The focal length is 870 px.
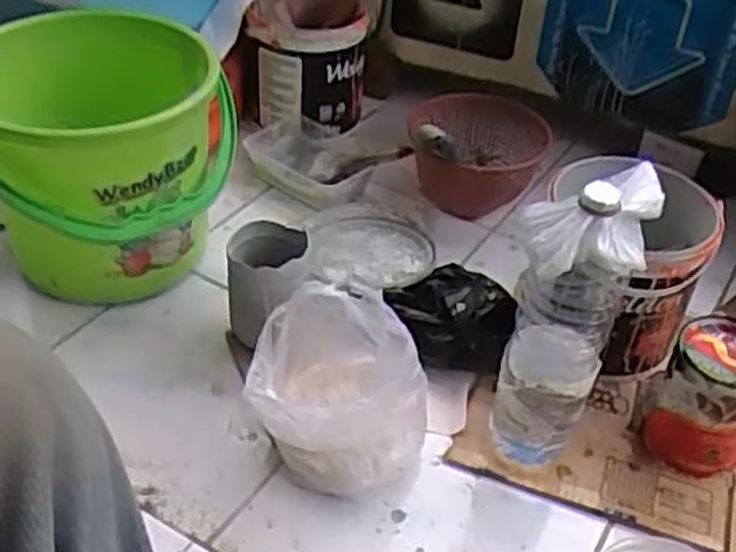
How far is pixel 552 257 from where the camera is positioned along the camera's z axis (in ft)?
2.244

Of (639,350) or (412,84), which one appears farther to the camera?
(412,84)

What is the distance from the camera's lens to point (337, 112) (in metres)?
1.361

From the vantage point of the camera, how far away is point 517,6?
4.719 feet

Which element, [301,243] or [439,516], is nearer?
[439,516]

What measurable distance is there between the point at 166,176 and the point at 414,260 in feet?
1.074

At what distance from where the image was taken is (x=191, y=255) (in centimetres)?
105.9

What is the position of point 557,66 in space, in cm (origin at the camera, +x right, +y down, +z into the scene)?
(30.5, -33.8, 139.0)

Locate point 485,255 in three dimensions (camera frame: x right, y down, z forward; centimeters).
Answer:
(16.3, -2.8, 120.3)

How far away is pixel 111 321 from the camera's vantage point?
3.415ft

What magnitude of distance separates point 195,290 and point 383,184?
13.15 inches

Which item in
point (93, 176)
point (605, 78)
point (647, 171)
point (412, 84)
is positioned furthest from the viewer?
point (412, 84)

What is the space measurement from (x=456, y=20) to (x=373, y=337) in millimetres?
781

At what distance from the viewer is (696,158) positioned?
1.321 metres

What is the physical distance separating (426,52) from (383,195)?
0.323 m

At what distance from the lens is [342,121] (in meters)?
1.378

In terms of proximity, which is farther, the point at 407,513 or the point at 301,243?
the point at 301,243

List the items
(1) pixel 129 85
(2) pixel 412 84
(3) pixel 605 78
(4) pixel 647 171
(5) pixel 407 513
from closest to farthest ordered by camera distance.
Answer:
(4) pixel 647 171 < (5) pixel 407 513 < (1) pixel 129 85 < (3) pixel 605 78 < (2) pixel 412 84

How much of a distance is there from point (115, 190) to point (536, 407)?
497 mm

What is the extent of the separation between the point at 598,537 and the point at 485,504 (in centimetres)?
11.2

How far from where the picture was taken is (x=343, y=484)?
32.81 inches

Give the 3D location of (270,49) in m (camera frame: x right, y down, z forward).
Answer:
(-0.148, -0.346, 1.329)

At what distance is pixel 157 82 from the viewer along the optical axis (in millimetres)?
1082
